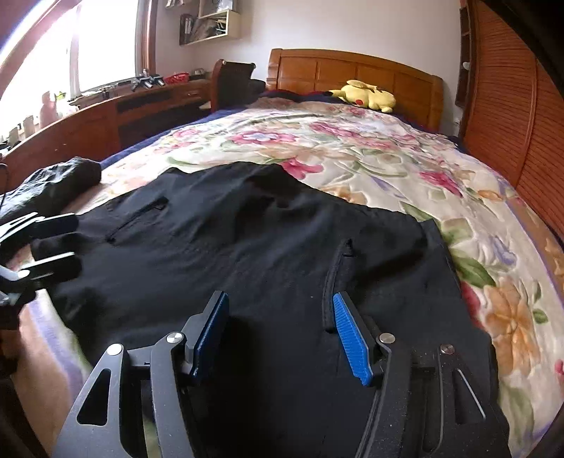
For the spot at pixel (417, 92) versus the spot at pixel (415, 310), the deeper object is the spot at pixel (417, 92).
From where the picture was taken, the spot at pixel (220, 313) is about 10 cm away.
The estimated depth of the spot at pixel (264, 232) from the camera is 20 cm.
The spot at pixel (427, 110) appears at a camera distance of 124 cm.
